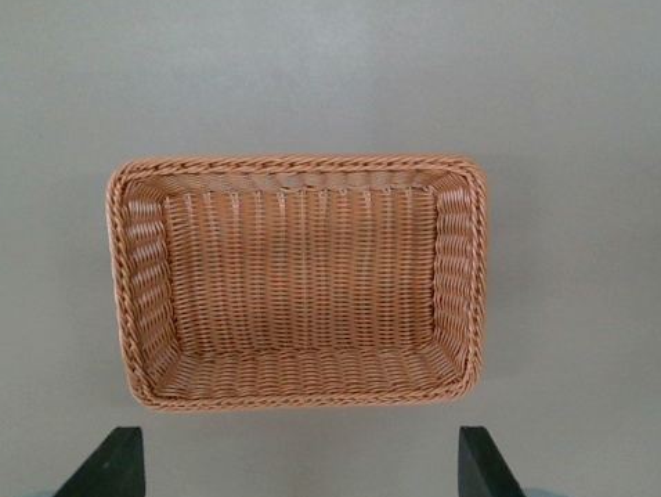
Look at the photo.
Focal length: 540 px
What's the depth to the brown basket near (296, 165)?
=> The camera is 47.6 cm from the brown basket near (296, 165).
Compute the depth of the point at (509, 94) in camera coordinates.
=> Around 52.6 cm.
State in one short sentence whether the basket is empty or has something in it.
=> The basket is empty.
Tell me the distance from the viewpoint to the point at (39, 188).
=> 52.4 cm or so.
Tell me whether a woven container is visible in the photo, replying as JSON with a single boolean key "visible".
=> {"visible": true}
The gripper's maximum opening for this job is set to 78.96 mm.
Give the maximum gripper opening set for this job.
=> 78.96 mm
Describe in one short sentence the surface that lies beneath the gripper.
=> It is a plain, smooth grey surface.
